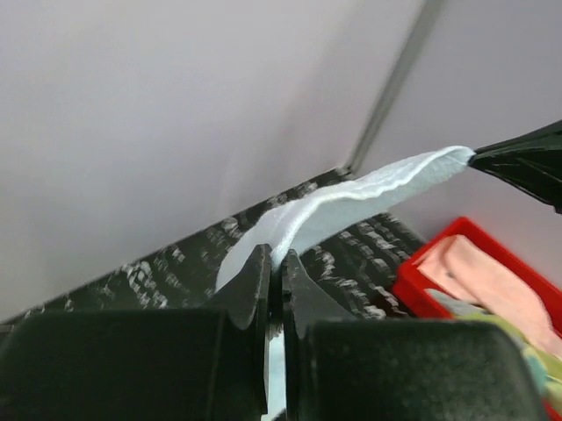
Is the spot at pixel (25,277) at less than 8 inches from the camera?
no
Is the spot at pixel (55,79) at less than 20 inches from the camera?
yes
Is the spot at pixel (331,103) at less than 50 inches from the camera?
yes
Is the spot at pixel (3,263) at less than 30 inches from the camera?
yes
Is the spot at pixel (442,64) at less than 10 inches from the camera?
no
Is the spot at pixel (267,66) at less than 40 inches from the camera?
yes
